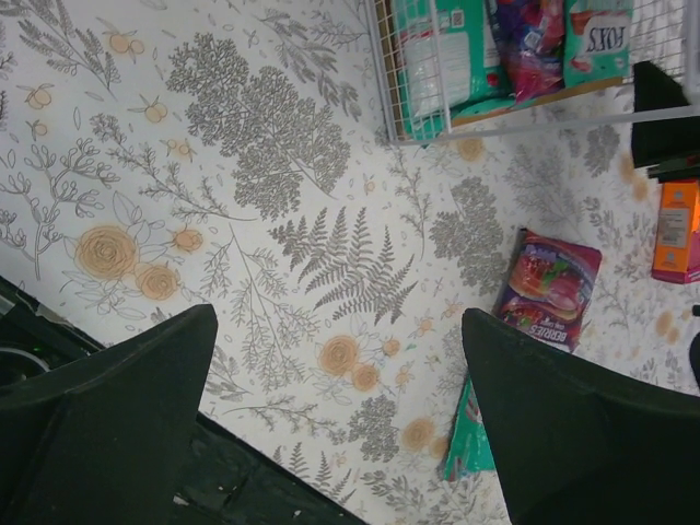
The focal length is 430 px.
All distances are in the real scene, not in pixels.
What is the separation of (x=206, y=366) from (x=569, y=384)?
108 millimetres

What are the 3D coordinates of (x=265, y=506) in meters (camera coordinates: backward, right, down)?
(-0.411, -0.074, 0.232)

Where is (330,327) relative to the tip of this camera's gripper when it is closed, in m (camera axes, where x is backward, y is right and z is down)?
(-0.246, -0.008, 0.038)

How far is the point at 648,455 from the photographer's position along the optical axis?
61 mm

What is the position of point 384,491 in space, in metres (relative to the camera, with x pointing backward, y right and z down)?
(-0.468, 0.047, 0.247)

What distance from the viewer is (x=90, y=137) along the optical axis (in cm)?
28.8

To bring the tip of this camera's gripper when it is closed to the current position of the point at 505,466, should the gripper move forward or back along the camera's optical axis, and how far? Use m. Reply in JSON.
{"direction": "back", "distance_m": 0.038}

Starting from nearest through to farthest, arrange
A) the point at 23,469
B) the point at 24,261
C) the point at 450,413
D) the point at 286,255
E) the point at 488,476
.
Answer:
1. the point at 23,469
2. the point at 24,261
3. the point at 286,255
4. the point at 450,413
5. the point at 488,476

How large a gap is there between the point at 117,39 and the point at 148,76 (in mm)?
27

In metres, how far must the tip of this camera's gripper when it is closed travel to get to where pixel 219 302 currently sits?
0.222

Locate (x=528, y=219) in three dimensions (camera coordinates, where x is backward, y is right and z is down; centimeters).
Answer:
(-46.9, 20.6, -5.2)

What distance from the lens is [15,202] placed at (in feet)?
0.914

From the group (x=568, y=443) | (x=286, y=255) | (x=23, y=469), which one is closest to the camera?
(x=23, y=469)

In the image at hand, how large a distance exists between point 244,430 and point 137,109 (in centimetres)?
27.4

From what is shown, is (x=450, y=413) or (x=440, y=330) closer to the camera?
(x=440, y=330)

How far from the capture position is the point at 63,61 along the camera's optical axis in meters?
0.273

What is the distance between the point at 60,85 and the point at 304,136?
0.169 m

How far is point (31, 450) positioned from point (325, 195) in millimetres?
318

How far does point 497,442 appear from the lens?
0.386ft

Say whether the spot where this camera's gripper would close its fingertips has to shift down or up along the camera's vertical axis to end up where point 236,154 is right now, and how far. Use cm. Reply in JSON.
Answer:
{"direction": "up", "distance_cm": 10.4}

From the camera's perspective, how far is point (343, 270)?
1.275ft

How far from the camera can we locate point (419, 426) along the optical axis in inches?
18.43

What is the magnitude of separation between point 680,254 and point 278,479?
564 mm

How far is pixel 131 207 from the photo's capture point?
307 millimetres

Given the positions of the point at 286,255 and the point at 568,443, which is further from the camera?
the point at 286,255

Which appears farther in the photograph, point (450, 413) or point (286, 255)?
point (450, 413)

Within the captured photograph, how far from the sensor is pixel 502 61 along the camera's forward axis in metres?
0.369
